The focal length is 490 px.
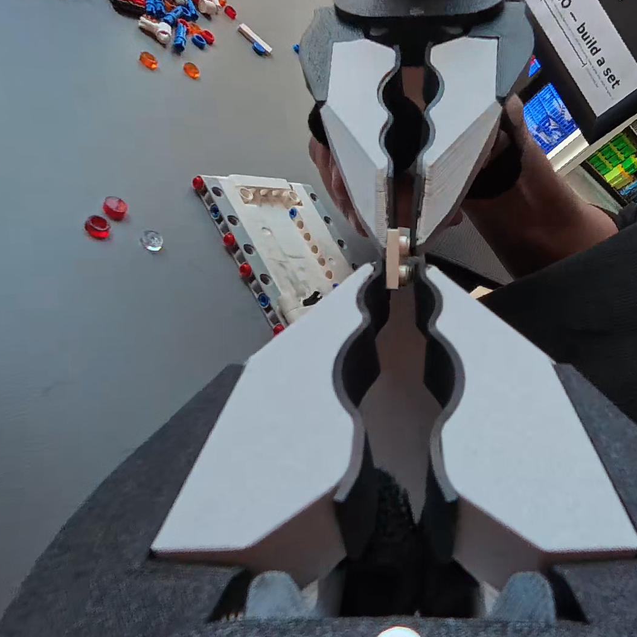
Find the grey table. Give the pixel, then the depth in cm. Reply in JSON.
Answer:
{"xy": [34, 370], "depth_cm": 16.1}

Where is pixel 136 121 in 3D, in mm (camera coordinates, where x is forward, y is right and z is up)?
(242, -78, 90)

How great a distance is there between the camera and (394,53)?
0.597ft

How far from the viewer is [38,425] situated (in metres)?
0.154

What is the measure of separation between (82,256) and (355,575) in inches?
5.62

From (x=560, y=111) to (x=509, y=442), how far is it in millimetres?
3765

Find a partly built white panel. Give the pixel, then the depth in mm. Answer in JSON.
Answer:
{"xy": [275, 244], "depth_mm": 242}

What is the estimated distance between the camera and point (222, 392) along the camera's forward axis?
9.4cm

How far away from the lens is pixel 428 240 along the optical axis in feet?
0.459

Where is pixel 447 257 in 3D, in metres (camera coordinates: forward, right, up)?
(0.442, 0.126, 0.058)

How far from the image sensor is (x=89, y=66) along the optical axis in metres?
0.245

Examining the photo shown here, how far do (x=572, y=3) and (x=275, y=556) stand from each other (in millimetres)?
718

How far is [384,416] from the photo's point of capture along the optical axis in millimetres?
233

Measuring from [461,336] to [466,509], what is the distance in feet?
0.140

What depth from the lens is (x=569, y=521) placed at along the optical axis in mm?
62

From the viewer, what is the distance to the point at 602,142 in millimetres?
3810
